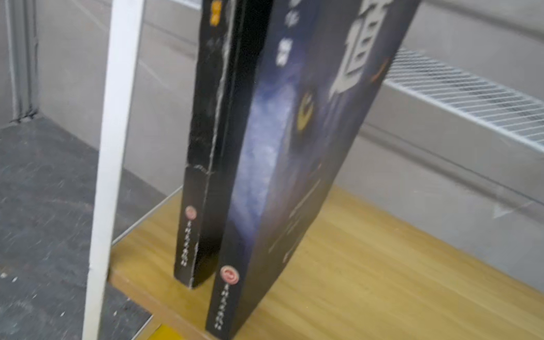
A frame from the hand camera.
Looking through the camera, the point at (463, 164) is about 0.43 m away.
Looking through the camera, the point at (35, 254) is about 0.37 m away.
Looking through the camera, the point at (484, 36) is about 0.39 m away.
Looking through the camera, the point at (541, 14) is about 0.38 m away.
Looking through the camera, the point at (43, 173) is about 0.49 m away.
